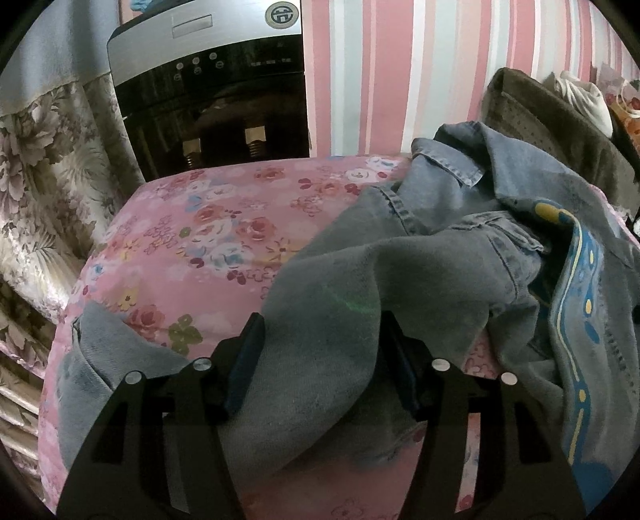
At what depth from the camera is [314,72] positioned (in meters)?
0.55

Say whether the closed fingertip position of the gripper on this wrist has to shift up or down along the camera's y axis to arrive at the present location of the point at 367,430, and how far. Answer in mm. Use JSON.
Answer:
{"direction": "down", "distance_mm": 44}

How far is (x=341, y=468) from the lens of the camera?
8.9cm

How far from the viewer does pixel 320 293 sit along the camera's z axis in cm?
10.6

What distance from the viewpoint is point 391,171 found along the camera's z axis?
0.890 ft

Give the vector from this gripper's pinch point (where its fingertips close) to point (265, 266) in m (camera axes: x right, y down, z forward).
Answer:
(-0.040, -0.027, 0.049)

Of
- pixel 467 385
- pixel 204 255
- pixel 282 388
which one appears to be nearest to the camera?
pixel 467 385

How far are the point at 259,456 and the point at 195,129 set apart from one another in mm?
495

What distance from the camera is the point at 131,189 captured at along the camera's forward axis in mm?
472

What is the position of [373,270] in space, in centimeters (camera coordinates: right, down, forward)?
(2.2, 0.6, 10.0)

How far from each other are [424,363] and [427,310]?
41 millimetres

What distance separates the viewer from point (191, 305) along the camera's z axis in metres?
0.16

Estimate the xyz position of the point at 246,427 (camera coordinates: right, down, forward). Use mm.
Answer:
(-26, 61, 71)

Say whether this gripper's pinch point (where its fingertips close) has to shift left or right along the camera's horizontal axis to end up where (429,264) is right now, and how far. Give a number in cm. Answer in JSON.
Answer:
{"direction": "right", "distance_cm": 4.9}

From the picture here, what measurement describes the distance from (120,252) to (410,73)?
79.8 centimetres

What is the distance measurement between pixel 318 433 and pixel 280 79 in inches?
16.98

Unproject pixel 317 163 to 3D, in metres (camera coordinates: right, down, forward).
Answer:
(-0.002, -0.113, 0.285)

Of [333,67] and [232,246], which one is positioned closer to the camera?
[232,246]

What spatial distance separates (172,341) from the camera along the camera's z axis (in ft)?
0.45

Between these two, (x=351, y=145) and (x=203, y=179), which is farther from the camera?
(x=351, y=145)

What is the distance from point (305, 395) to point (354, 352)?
2.5cm

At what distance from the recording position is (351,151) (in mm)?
754

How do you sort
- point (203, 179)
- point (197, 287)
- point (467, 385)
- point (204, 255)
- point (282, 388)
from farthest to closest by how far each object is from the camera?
point (203, 179) → point (204, 255) → point (197, 287) → point (282, 388) → point (467, 385)

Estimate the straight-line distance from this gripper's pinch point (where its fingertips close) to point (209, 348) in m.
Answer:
0.07

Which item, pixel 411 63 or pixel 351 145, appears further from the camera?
pixel 351 145

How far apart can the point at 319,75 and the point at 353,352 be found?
719mm

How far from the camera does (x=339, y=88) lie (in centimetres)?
59.1
